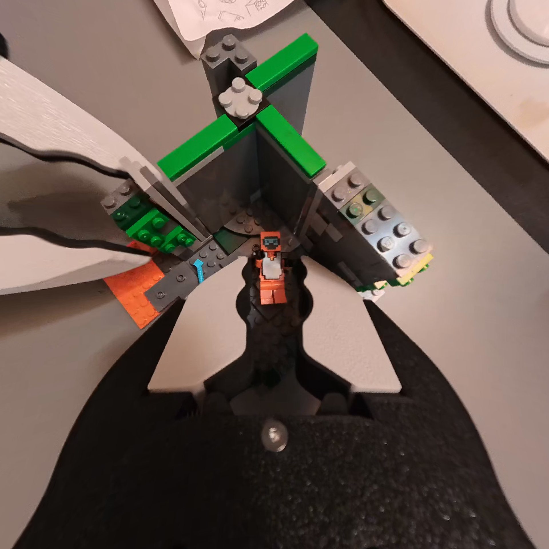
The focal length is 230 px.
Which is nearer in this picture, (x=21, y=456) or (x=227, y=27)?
(x=21, y=456)

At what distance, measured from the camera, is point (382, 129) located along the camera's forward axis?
0.169 m

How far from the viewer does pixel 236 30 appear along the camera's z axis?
17.9 cm

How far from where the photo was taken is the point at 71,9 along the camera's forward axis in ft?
0.592

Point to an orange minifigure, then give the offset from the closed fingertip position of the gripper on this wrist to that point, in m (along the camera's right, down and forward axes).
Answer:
(272, 276), offset (-0.001, 0.010, -0.009)

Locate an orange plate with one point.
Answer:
(133, 288)

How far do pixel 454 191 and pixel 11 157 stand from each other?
12.37 inches

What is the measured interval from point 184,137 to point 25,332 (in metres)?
0.168

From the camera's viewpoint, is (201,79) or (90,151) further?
(201,79)

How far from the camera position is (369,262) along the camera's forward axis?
9.0cm

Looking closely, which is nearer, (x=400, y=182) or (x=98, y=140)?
(x=98, y=140)

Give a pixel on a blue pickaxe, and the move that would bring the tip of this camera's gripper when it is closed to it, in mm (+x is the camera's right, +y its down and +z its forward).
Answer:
(199, 270), offset (-47, 6, 0)

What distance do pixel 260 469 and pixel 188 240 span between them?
0.108 m

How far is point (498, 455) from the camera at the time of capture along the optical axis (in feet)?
0.456

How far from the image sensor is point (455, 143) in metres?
0.167

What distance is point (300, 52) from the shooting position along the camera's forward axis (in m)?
0.091

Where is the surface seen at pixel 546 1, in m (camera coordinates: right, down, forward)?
(0.202, -0.202, 0.171)

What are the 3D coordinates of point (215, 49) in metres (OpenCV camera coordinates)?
(-0.023, -0.086, 0.088)

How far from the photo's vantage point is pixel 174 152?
0.279 feet

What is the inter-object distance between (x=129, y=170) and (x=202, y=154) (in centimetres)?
3.2
